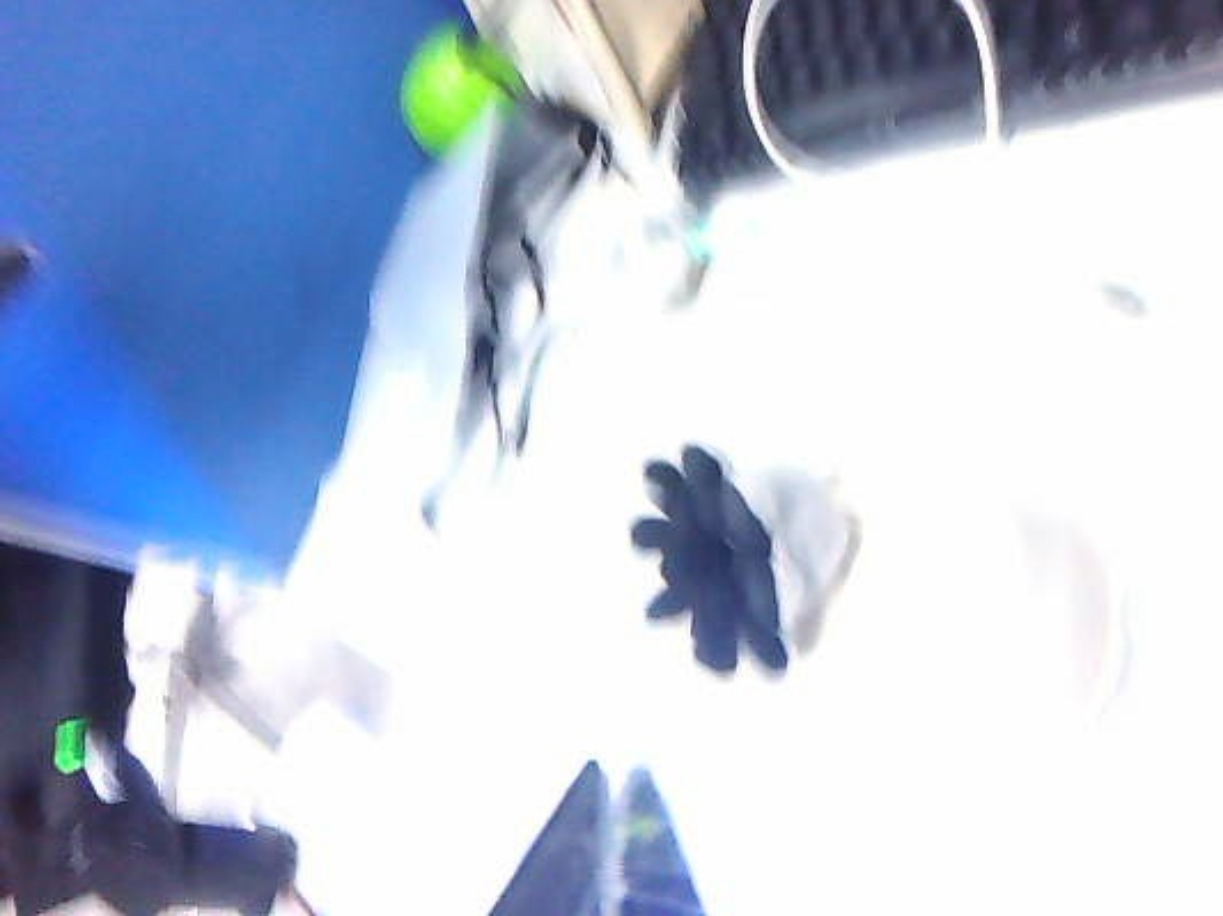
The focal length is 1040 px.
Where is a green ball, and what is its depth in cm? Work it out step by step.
Position in the image: (455, 79)
Edge pixels: (409, 124), (487, 46)
Span in the image = √((487 − 409)² + (124 − 46)²) = 110 px
Actual span ≈ 7.2 cm
Distance = focal length × actual span / span in the image = 1040 × 7.2 / 110 = 68.1 cm
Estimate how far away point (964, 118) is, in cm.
45.3
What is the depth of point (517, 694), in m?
0.519
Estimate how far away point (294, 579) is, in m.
0.688
